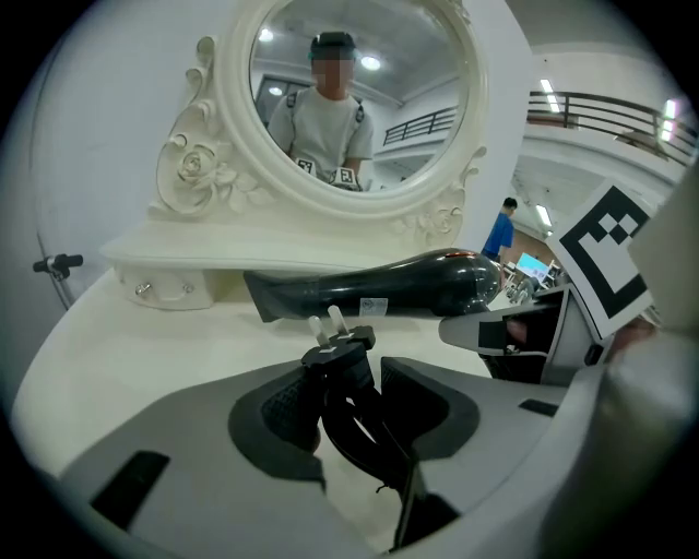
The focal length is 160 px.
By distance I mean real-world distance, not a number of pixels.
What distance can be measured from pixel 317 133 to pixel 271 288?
798 millimetres

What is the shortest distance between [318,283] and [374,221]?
210 mm

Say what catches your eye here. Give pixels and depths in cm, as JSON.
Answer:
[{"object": "plug", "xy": [341, 341], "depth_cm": 9.6}]

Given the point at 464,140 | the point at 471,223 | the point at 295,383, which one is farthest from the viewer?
the point at 471,223

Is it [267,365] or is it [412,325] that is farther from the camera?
[412,325]

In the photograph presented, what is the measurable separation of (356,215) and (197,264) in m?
0.251

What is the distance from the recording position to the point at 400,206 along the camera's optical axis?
30.3 cm

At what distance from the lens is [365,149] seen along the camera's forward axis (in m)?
0.696

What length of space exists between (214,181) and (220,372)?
0.272 m

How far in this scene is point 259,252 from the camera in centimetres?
19.4

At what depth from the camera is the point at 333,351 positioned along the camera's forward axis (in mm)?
88

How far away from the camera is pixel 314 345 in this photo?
21.1 cm

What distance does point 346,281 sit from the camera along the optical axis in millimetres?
154

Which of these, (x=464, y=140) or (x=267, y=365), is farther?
(x=464, y=140)

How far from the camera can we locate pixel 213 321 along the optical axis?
184 mm

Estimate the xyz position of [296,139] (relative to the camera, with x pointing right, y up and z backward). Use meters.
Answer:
(-0.246, 0.629, -0.598)

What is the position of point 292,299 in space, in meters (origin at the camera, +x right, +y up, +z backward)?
(-0.056, -0.021, -0.152)

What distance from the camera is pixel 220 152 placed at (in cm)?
17.2
